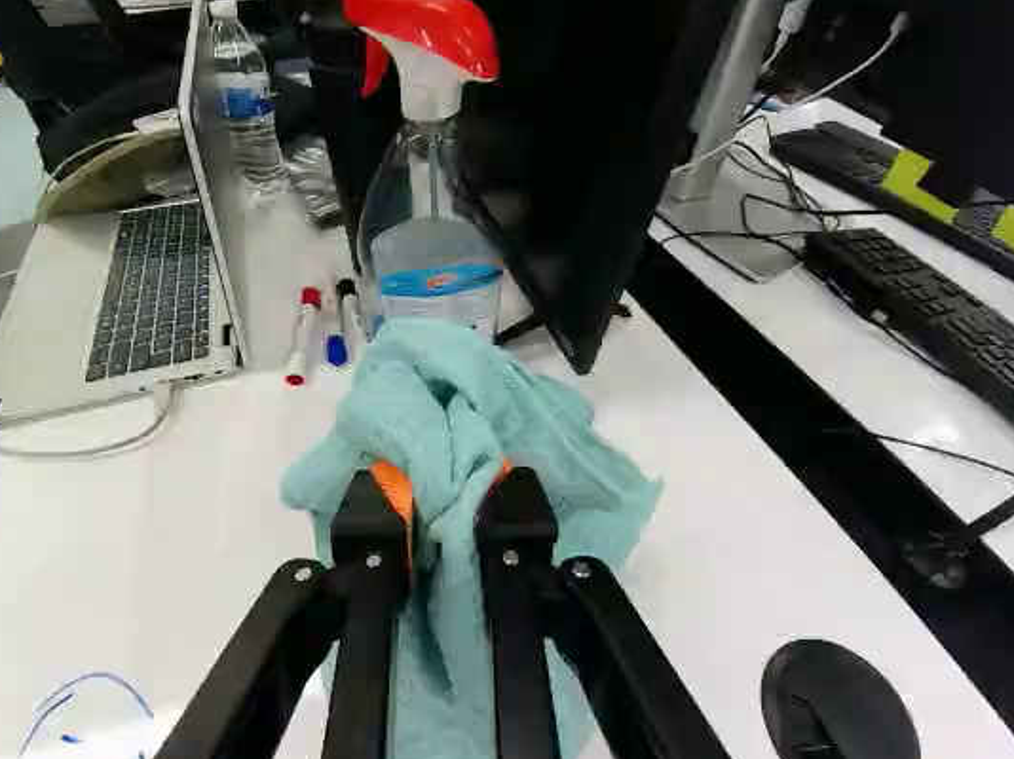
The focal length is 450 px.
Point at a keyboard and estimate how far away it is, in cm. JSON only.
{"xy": [150, 327], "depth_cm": 43.4}
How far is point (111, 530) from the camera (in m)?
0.324
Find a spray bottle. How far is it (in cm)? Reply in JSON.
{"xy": [430, 264], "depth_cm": 32.3}
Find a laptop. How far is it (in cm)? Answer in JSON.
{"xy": [120, 298], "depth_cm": 45.9}
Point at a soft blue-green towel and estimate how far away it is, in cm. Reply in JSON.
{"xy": [441, 407], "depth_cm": 15.3}
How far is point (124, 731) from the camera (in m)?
0.252
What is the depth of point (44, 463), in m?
0.356
